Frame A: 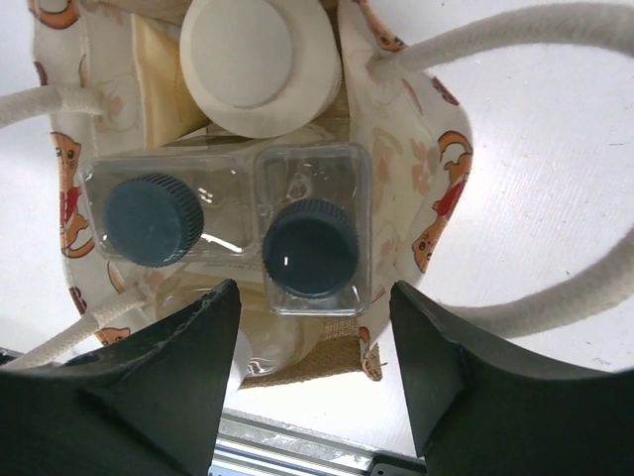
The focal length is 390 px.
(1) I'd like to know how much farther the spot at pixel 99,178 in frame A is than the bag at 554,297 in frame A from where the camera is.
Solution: Around 6.4 centimeters, I think.
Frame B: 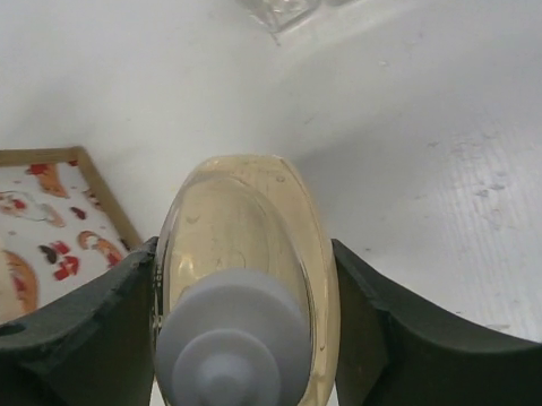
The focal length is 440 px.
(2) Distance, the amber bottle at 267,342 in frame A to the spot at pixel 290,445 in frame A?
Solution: ~28.6 centimeters
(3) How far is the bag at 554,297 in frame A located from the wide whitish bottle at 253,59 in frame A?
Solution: Approximately 12.8 centimeters.
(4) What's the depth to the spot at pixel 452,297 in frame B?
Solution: It's roughly 31.2 centimeters from the lens.
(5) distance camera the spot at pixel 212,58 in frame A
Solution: Depth: 14.7 centimeters.
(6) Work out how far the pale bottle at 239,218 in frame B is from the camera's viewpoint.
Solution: Close to 11.8 centimeters.
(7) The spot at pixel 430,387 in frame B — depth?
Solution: 6.4 centimeters, roughly.
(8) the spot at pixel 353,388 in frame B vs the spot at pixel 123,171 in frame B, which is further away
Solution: The spot at pixel 123,171 in frame B, by depth.
